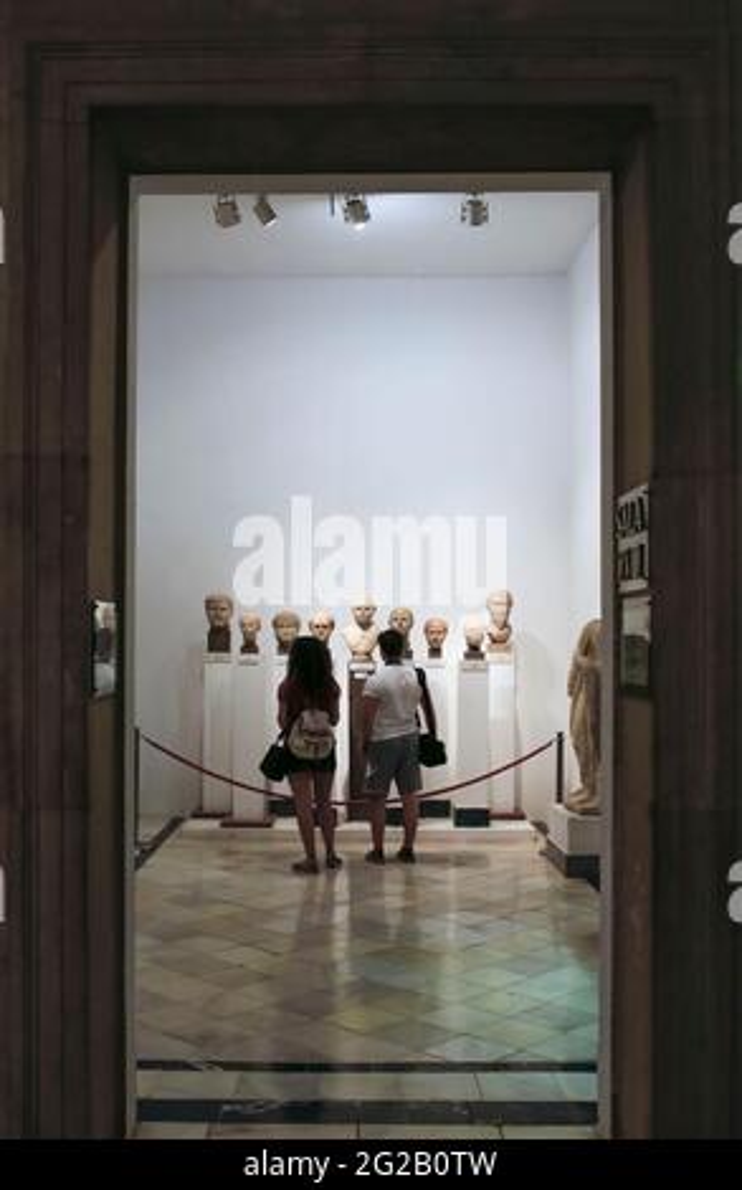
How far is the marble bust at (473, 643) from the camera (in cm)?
1012.9
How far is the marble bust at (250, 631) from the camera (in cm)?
1028.1
